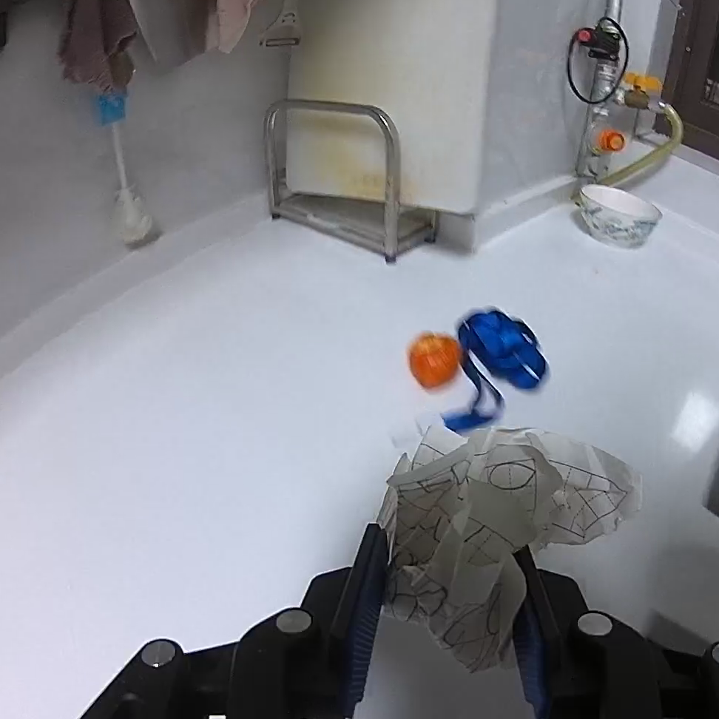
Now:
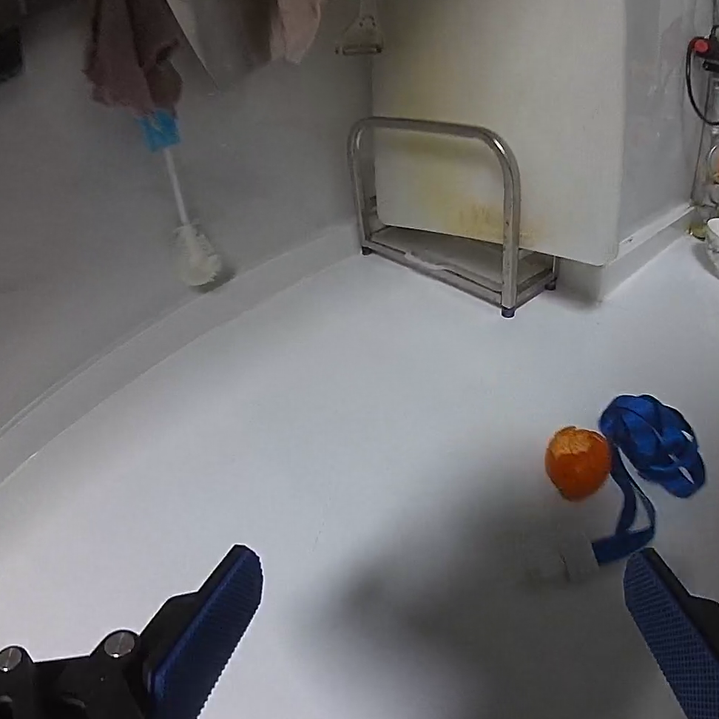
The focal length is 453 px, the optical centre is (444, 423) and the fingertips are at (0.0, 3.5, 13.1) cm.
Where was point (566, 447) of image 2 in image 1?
[424, 348]
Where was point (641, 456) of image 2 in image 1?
[490, 356]
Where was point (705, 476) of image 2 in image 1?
[548, 374]
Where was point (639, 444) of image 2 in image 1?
[488, 347]
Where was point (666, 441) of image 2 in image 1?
[509, 344]
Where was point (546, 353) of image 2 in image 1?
[421, 290]
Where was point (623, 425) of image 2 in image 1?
[475, 335]
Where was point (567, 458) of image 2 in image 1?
[424, 356]
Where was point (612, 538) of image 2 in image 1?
[462, 416]
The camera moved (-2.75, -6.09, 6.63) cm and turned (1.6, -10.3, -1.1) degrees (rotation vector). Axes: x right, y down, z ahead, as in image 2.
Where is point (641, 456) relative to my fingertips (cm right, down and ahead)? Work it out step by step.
In image 1: (490, 356)
Lens distortion: small
Without the rotation = (490, 356) rotated by (-1.6, 10.3, 1.1) degrees = (576, 368)
Disparity in y = 368 - 456 = -88 px
Pixels from centre = 368 - 423 = -55 px
Depth = (focal length × move down - pixels from centre × move ahead) / disparity = (453 × (-6.09) - (-55) × 6.63) / (-88) = (-2758.77 - (-364.65)) / (-88) = -2394.12 / (-88) = 27.2 cm
Right of the camera ≈ 12.8 cm
Down from the camera ≈ 2.1 cm
Offset = (right, down, depth) - fingertips = (12.8, 2.1, 27.2) - (0.0, 3.5, 13.1) = (12.8, -1.4, 14.1) cm
Would the fingertips close on that exact spot? no
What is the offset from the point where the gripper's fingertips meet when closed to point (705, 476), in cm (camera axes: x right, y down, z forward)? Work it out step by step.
In image 1: (548, 374)
Lens distortion: too large to triangulate
Depth ≈ 26.4 cm
Right of the camera ≈ 17.3 cm
Down from the camera ≈ 3.5 cm
Offset = (right, down, depth) - fingertips = (17.3, 3.5, 26.4) - (0.0, 3.5, 13.1) = (17.3, 0.0, 13.3) cm
Would the fingertips close on that exact spot? no
